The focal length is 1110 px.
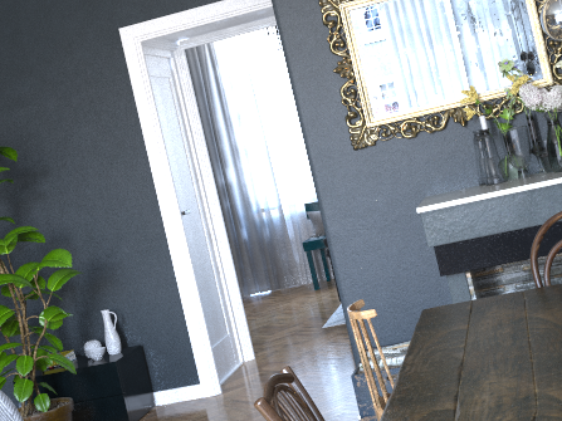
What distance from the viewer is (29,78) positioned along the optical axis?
680 centimetres

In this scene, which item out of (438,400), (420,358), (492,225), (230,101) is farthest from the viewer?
(230,101)

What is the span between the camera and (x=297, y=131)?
11127 millimetres

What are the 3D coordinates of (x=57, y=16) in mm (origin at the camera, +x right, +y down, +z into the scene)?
(-1372, -1187, 6729)

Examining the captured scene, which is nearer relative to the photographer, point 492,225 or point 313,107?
point 492,225

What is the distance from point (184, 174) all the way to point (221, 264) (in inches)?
28.5

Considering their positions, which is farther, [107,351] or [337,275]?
[107,351]

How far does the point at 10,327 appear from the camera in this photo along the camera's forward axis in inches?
232

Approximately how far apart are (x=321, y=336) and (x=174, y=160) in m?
1.78

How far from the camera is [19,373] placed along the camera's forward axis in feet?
19.1

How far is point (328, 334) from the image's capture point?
7968mm

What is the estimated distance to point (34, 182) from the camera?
6856 mm

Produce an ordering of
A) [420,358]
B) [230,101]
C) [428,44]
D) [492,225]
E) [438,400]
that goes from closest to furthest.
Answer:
[438,400], [420,358], [492,225], [428,44], [230,101]

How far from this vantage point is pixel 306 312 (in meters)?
9.32

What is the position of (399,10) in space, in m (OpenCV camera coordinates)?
(0.55, -0.93, 5.19)

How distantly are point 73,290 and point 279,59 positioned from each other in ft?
15.9

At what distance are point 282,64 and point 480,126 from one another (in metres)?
6.07

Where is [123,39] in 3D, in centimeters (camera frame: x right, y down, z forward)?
(-94, -103, 662)

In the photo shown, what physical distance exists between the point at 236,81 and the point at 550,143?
661cm

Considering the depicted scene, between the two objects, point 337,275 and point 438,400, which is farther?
point 337,275

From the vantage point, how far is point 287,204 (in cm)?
1122

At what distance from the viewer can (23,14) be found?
6.77 meters

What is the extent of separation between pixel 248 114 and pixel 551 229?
683 cm
